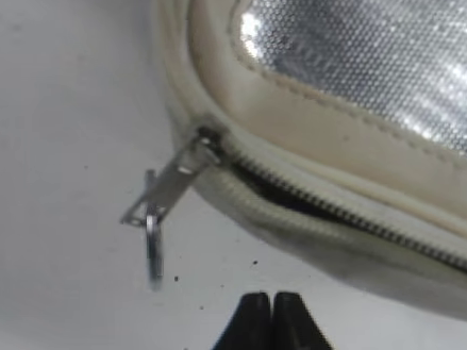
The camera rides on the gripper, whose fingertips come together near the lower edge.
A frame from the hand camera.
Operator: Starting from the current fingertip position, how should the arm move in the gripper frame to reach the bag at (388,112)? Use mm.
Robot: Right: 25 millimeters / up: 51 millimeters / forward: 13 millimeters.
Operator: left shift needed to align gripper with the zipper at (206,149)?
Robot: Yes.
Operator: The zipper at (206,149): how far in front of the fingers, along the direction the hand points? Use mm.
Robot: 6 millimeters.
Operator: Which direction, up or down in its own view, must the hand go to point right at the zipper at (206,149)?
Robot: Up.
